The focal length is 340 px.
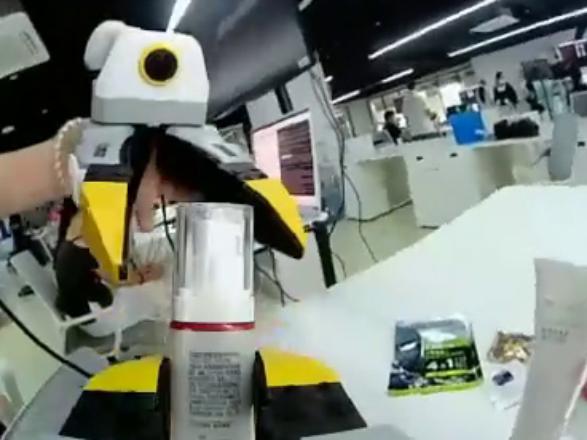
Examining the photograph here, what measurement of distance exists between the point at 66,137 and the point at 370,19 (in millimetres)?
5024

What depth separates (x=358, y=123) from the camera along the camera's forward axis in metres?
5.61

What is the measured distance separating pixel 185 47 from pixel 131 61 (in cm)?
3.6

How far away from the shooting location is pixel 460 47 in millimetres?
4872

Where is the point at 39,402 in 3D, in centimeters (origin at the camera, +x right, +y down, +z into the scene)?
(-18.4, 14.8, 17.6)

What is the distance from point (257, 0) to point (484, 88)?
18.708ft

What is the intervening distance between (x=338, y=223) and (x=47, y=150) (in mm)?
3947

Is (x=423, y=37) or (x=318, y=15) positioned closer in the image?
(x=318, y=15)

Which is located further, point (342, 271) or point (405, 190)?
point (405, 190)

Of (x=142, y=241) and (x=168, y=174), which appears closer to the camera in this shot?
(x=168, y=174)

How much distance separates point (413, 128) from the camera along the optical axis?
4.71 m

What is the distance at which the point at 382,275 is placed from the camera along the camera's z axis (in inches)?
27.24

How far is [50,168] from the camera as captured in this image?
0.777ft

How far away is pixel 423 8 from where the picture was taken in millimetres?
3905

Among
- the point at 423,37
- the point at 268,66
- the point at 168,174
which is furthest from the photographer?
the point at 423,37

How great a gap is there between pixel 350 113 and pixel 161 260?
15.248 ft

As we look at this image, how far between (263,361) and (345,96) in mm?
5835

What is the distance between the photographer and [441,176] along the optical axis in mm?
2739

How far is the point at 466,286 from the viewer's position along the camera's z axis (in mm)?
539

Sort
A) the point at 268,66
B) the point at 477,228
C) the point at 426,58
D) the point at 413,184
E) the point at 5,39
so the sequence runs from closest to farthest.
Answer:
the point at 268,66
the point at 477,228
the point at 5,39
the point at 413,184
the point at 426,58

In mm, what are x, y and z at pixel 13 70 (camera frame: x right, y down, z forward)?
(-2400, -1358, 1999)

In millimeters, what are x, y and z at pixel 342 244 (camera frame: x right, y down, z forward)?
(486, 242, 3316)

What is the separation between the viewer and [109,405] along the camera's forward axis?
0.222 feet
